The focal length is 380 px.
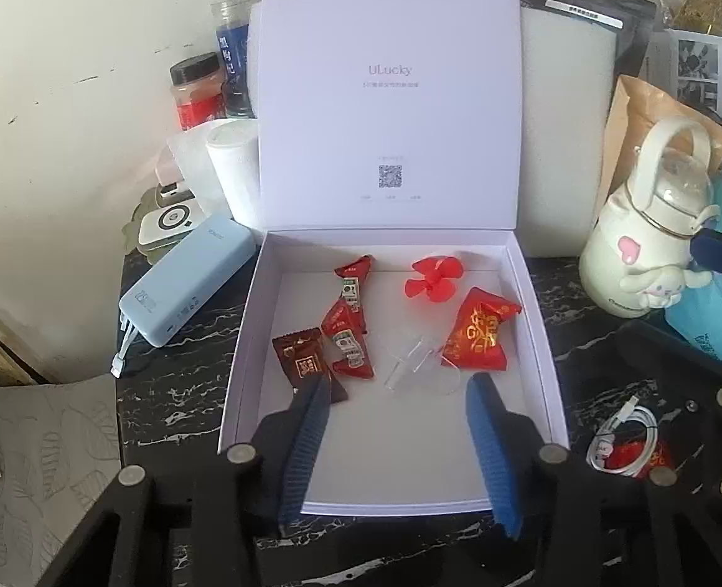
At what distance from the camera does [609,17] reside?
243 millimetres

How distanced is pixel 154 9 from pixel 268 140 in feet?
0.856

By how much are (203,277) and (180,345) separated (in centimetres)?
6.9

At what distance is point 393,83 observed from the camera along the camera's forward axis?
276 millimetres

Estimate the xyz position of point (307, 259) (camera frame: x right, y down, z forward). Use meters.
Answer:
(-0.050, -0.031, 0.358)

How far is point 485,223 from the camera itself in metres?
0.318

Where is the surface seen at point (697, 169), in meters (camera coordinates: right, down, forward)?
(0.268, -0.098, 0.206)

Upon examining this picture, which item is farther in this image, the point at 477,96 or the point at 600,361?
the point at 600,361

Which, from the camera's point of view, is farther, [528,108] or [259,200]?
[259,200]

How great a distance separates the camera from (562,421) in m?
0.215

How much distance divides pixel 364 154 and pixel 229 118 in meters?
0.149

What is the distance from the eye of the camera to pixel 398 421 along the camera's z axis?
280 mm

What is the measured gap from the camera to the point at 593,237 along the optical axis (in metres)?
0.307

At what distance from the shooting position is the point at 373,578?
0.211 m

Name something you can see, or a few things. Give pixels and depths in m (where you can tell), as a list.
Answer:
- pale blue power bank (188, 288): 0.338 m
- larger red candy (480, 335): 0.295 m
- red fan blade (437, 279): 0.325 m
- coiled white cable (627, 437)
- white kettle-shaped lamp (648, 232): 0.238 m
- white box (546, 369): 0.248 m

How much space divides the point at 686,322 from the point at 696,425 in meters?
0.108

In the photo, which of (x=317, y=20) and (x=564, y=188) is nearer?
(x=317, y=20)

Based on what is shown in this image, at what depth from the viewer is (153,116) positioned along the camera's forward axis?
408mm
